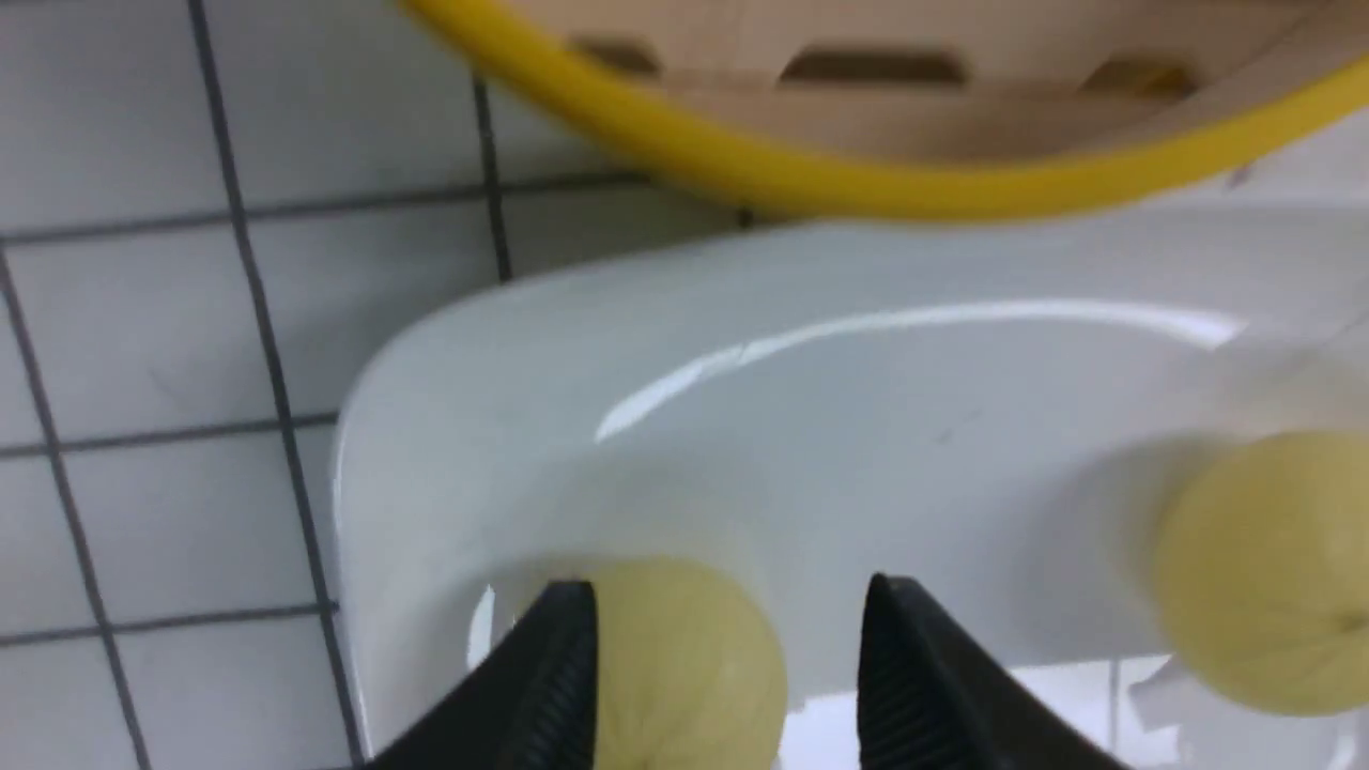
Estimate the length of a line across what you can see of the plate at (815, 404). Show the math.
Real size ≈ 17.4 cm
Edge pixels: (334, 489), (1172, 489)
Size in pixels = 1172 - 334 = 838 px
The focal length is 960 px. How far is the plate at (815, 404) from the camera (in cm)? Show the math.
Depth = focal length * real size / size in pixels = 960 * 17.4 / 838 = 19.9 cm
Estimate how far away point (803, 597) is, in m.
0.210
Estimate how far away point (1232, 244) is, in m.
0.191
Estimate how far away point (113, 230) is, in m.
0.191
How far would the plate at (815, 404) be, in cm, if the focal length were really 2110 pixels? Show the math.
Depth = focal length * real size / size in pixels = 2110 * 17.4 / 838 = 43.8 cm
